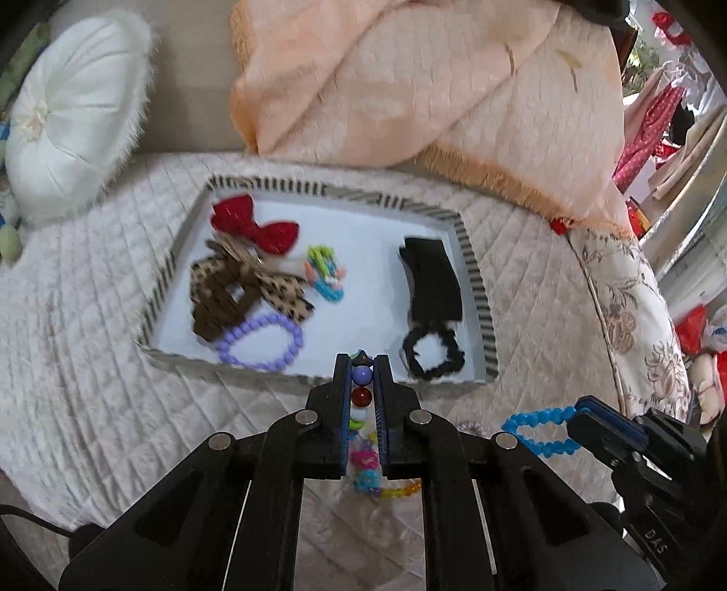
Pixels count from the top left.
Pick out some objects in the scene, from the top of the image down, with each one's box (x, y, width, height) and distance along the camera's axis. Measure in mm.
red bow: [210, 194, 89, 61]; 275 mm
purple beaded bracelet: [216, 313, 88, 58]; 232 mm
black scrunchie: [402, 322, 63, 59]; 259 mm

